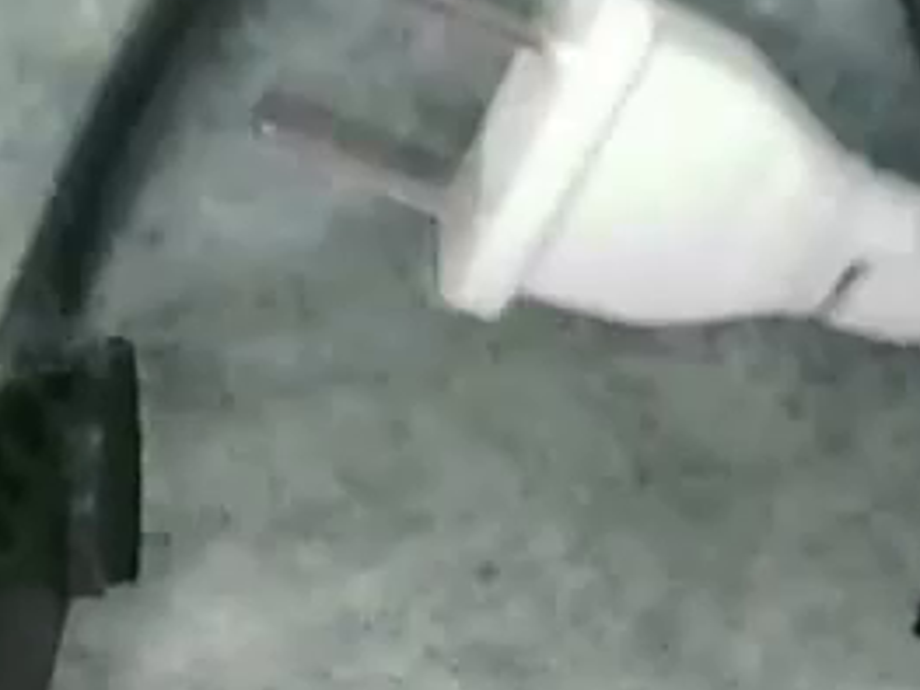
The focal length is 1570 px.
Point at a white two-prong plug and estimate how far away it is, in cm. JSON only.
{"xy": [645, 183], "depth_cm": 10.4}
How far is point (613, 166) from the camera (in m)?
0.10
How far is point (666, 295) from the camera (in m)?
0.11
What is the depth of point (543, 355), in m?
0.12
